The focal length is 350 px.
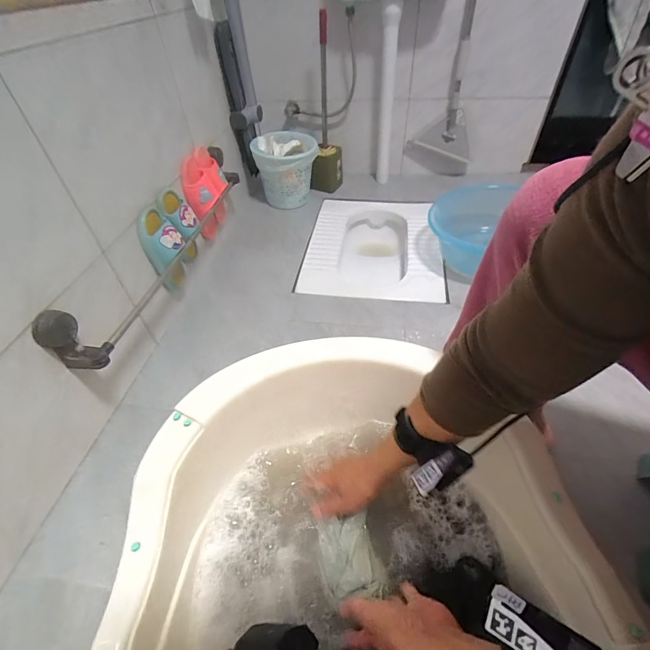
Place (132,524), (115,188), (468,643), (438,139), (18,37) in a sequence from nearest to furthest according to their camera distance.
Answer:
(468,643) → (132,524) → (18,37) → (115,188) → (438,139)

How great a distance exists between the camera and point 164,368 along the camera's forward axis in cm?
80.4

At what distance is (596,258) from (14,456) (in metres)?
0.761

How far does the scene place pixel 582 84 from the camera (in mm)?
1348

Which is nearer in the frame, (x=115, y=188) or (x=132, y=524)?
(x=132, y=524)

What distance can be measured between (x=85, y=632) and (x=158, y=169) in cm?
113.4

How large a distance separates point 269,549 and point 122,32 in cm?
100.4

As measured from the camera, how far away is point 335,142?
4.521 feet

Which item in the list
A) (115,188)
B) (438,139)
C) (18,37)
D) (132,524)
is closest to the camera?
(132,524)

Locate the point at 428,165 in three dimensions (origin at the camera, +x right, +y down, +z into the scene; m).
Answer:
(0.420, -0.644, 1.434)

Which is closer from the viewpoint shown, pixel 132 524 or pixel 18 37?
pixel 132 524

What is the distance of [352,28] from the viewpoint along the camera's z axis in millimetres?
1210

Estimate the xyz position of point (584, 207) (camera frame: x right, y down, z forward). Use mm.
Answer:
(166, -75, 227)

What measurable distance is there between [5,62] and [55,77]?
115mm

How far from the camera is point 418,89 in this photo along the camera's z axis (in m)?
1.300

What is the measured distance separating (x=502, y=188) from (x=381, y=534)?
3.455ft

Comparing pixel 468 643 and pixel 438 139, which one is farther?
pixel 438 139

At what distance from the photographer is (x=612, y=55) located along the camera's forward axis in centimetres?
128.1

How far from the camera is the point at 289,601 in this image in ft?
1.428

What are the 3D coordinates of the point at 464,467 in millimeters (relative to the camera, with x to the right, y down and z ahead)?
(156, 159, 396)

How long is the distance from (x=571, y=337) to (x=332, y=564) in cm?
42.8

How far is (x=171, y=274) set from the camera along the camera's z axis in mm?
854

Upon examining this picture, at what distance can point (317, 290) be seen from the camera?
1.027 m
